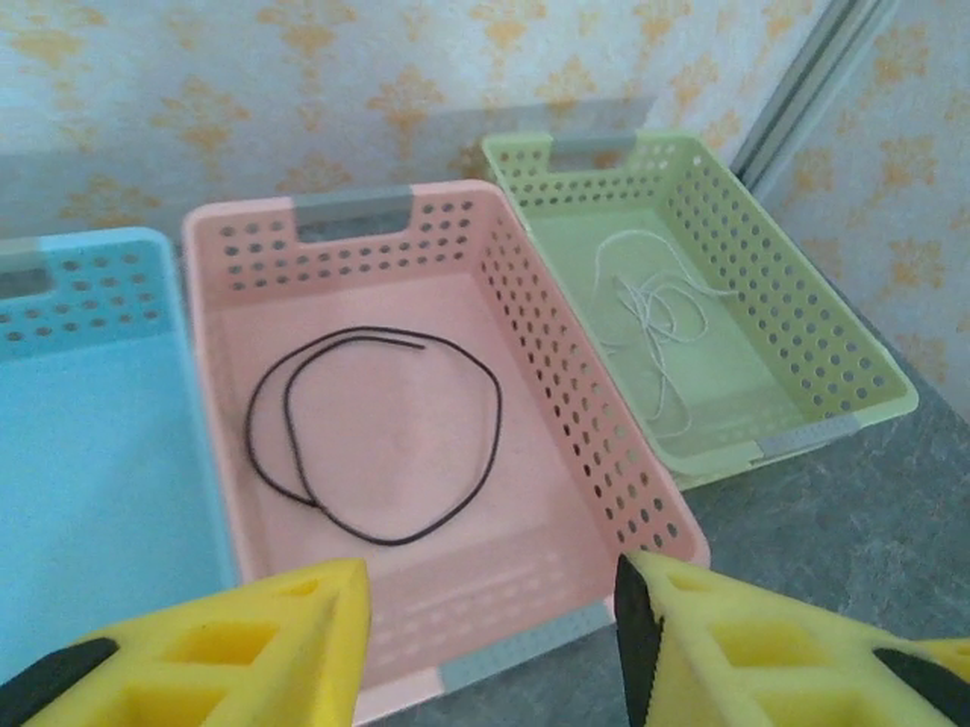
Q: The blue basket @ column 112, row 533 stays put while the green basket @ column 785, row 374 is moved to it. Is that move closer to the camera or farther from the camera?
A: closer
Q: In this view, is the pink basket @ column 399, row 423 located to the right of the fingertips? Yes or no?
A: no
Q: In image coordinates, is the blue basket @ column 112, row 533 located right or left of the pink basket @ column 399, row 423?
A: left
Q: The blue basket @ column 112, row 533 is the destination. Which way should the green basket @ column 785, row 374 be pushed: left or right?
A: left
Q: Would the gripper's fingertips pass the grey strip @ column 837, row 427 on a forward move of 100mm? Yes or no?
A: no
